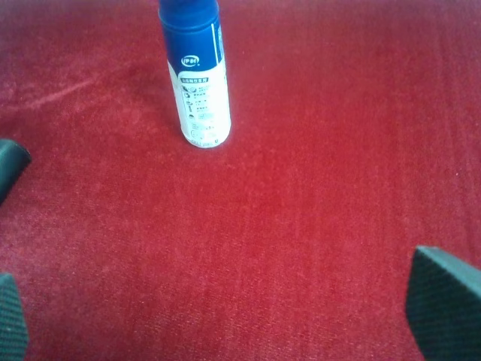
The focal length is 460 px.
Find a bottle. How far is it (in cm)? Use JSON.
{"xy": [198, 83], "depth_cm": 39.2}
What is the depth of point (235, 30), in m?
0.564
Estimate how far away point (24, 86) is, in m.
0.519
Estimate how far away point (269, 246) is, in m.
0.407
